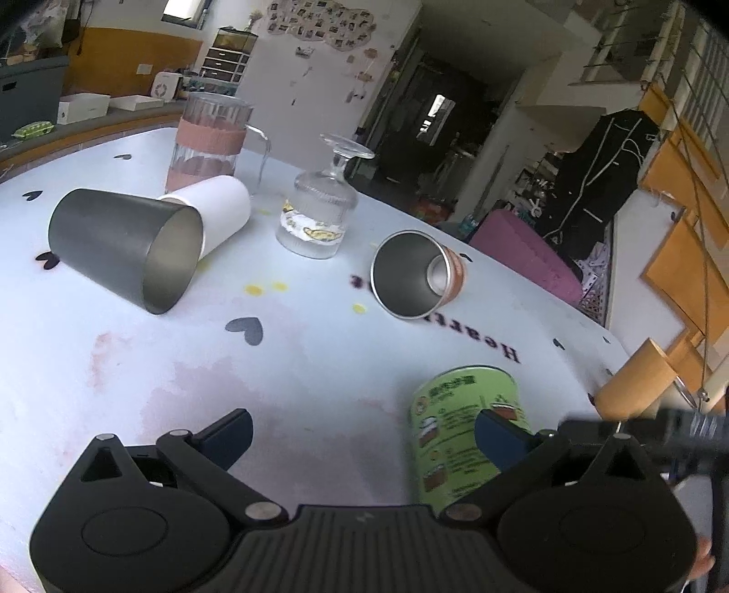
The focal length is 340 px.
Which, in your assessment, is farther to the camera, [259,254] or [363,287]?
[363,287]

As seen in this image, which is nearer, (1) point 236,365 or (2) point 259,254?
(1) point 236,365

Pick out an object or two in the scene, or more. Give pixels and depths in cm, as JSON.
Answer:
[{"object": "grey cup", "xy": [123, 249], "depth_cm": 14.9}, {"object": "pitcher", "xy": [207, 142], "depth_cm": 24.8}, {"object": "white cup", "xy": [219, 212], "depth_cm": 23.3}, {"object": "orange-banded cup", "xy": [417, 274], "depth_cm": 29.5}, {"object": "green cup", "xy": [465, 438], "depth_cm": 16.3}, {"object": "white table", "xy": [137, 365], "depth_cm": 16.1}]

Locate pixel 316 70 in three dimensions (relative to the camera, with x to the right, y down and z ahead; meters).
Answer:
(-0.363, -2.001, 2.009)

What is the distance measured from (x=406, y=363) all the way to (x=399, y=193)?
12.616ft

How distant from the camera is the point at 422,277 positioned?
0.959 ft

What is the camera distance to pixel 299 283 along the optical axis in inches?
11.35

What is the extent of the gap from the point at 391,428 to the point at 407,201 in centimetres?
368.6

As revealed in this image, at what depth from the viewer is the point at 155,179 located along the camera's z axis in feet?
1.083

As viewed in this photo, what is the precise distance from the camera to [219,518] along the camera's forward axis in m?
0.054

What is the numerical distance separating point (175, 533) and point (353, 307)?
0.256 meters

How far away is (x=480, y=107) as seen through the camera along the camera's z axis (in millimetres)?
3337

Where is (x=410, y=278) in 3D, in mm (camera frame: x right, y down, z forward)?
(42, -49, 299)

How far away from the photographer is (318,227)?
0.307 meters

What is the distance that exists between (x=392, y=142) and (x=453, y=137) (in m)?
0.775

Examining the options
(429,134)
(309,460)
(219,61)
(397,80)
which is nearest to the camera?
(309,460)

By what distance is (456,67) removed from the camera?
3078 mm

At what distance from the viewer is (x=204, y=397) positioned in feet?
0.554
